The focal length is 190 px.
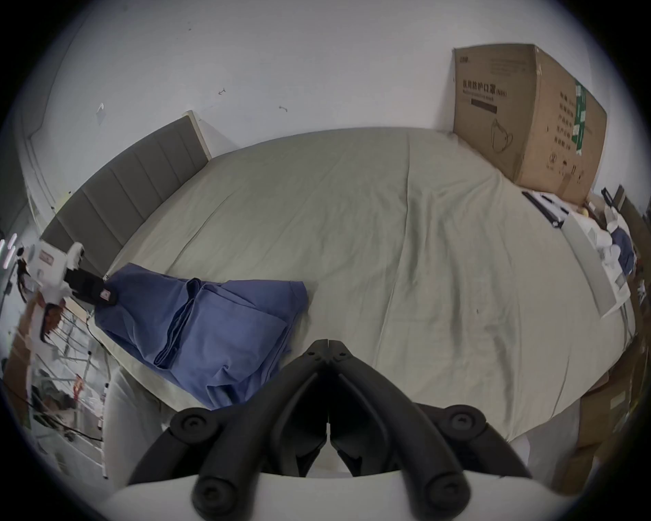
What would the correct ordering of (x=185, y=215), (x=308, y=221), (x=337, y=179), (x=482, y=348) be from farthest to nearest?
1. (x=185, y=215)
2. (x=337, y=179)
3. (x=308, y=221)
4. (x=482, y=348)

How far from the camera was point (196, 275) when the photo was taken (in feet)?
1.09

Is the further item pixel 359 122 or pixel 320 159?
pixel 359 122

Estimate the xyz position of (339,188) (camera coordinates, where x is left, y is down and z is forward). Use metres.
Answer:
(-0.034, -0.172, 0.442)

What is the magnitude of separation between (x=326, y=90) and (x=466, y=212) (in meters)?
0.90

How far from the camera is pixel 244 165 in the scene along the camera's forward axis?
0.72 metres

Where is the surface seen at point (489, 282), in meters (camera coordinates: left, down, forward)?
(-0.251, 0.034, 0.229)

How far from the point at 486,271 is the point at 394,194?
248mm

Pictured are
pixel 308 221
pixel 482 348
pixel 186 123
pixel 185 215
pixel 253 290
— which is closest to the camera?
pixel 482 348

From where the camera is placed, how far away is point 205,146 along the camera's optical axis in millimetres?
979

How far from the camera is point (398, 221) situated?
1.107ft

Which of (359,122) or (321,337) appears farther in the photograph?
(359,122)

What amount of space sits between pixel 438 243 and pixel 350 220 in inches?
6.45

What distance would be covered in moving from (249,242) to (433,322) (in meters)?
0.34

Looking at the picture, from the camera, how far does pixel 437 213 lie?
0.34 m

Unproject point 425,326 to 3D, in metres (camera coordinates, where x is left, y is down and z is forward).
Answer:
(-0.123, 0.082, 0.213)

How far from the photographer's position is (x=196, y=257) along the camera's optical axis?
36.8cm

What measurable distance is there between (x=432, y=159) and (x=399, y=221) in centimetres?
36.6

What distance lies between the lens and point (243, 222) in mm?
416

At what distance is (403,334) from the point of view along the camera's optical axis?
0.697 ft

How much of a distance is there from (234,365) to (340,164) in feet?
1.82

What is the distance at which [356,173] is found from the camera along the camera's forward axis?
481 millimetres

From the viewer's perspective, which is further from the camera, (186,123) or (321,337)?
(186,123)
